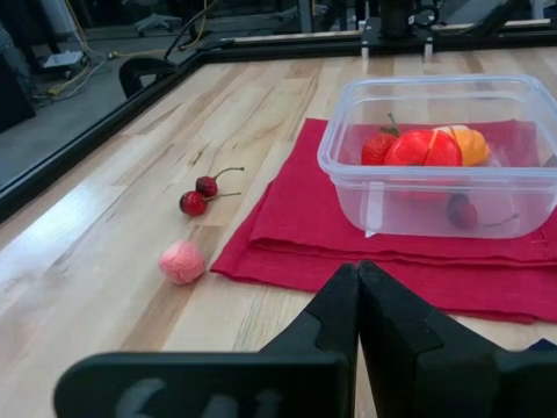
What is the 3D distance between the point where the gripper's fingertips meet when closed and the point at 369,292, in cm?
2.4

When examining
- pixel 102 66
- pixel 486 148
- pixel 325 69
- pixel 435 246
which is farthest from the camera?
pixel 102 66

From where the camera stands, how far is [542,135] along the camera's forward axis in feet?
0.91

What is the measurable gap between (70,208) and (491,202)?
0.38m

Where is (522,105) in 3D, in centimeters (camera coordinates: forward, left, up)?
(31.7, -22.1, 9.4)

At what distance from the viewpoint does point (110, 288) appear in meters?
0.29

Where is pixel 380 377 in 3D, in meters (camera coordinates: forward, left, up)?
(0.078, -0.022, -0.036)

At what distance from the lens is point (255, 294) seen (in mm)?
266

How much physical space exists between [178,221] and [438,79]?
0.28 meters

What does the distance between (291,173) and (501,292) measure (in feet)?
0.71

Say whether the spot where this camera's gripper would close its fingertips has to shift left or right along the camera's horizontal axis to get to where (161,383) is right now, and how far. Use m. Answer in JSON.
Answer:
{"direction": "left", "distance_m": 0.033}

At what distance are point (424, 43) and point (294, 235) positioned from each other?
20.41 inches

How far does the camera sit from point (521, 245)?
247 millimetres

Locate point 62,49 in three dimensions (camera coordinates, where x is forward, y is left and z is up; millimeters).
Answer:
(4043, 2172, 1616)

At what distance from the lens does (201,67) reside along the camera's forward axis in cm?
76.1

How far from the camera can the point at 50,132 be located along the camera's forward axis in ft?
9.76

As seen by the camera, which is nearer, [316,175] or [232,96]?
[316,175]

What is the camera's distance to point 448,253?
0.25m

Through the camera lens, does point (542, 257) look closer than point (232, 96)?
Yes

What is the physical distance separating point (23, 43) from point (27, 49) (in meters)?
0.05

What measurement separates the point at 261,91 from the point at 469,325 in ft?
1.59

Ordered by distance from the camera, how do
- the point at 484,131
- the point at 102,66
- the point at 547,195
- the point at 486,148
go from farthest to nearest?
1. the point at 102,66
2. the point at 484,131
3. the point at 486,148
4. the point at 547,195

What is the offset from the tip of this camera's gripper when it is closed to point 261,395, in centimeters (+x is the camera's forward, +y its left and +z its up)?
(-7.1, 2.4, 0.2)

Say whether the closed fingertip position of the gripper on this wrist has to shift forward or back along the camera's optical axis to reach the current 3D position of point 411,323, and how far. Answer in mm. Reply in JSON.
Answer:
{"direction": "back", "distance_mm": 42}

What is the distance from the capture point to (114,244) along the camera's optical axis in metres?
0.34

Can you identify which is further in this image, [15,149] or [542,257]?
[15,149]

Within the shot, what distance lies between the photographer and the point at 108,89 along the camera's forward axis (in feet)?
12.04
